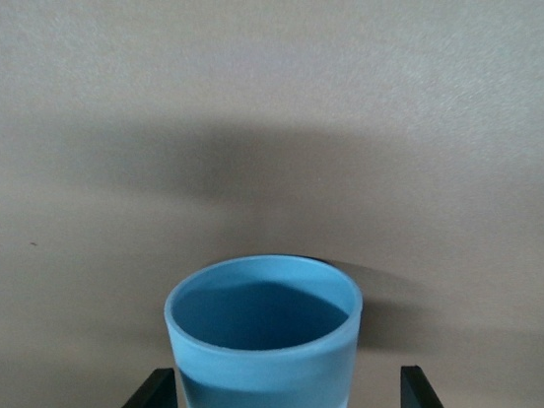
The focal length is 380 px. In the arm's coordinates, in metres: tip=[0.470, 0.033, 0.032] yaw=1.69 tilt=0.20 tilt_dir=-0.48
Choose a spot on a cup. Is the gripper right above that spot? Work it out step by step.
Cup: at (263, 366)
Where the gripper would land: (289, 376)
Error right in the picture ≈ -0.003 m
Error up in the picture ≈ 0.026 m
Picture right, in the arm's axes = (cos(yaw), sin(yaw)) = (cos(1.69), sin(1.69)) = (-0.119, 0.993)
Picture up, in the arm's axes = (-sin(yaw), cos(yaw)) = (-0.993, -0.119)
Move = error right × picture right + error up × picture up = -0.003 × (-0.119, 0.993) + 0.026 × (-0.993, -0.119) = (-0.025, -0.006) m
Goal = tip + move = (0.470, 0.033) + (-0.025, -0.006) = (0.445, 0.027) m
Distance to move = √((-0.025)² + (-0.006)²) = 0.026 m
Lined up (within 0.02 m)? 0.026 ≥ 0.02, so no
